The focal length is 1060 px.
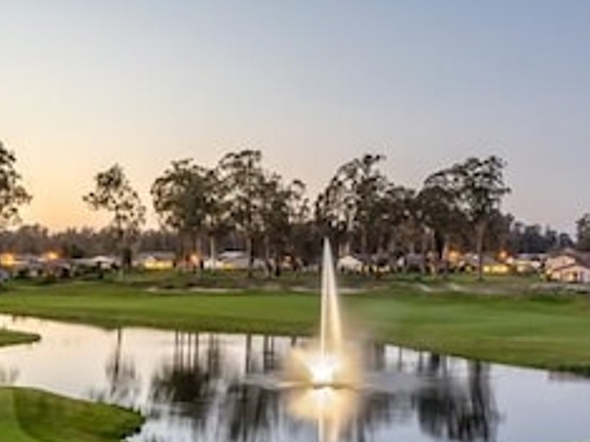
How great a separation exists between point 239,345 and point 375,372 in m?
18.4

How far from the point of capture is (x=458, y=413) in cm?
4698

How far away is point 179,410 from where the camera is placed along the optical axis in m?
47.7

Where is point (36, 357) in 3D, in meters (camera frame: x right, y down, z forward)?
(-16.74, 8.94, 68.31)

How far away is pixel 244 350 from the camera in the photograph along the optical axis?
73.6 m

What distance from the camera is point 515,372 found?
62453 millimetres

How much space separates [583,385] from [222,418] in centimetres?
2260

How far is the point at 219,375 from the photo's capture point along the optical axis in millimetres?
59818

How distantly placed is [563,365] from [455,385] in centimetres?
1150

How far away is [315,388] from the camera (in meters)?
53.4

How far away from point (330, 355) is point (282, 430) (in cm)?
2735

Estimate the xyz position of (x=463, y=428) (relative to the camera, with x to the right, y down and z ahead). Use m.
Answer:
(6.90, 8.54, 43.14)

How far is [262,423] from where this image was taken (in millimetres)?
43354

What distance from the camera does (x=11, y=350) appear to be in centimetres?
7231

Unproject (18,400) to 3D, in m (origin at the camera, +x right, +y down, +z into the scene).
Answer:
(-11.27, 7.38, 42.99)

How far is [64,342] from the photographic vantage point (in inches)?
3076

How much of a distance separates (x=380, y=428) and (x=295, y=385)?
41.9 feet
